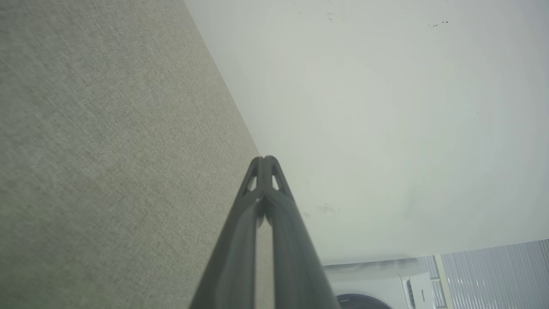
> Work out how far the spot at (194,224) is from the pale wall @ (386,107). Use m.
0.631 m
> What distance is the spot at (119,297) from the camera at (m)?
0.142 m
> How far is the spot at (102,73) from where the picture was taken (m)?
0.161 m
